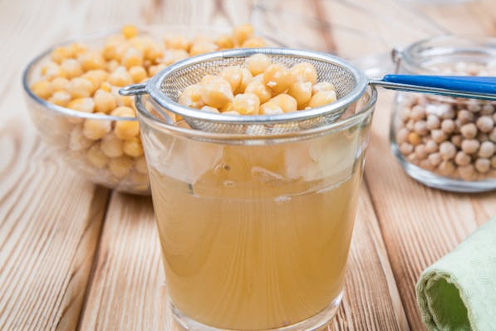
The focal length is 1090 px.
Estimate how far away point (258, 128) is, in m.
0.422
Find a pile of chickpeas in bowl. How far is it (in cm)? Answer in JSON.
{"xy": [97, 101], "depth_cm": 53.5}
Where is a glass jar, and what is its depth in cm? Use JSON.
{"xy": [462, 121], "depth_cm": 56.1}
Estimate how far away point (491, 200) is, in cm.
57.1
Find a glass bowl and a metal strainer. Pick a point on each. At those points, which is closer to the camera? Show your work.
Glass bowl: at (74, 121), depth ≈ 53.4 cm
Metal strainer: at (342, 85), depth ≈ 46.6 cm
Depths: 46.6 < 53.4
Closer to the camera: metal strainer
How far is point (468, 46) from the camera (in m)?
0.623
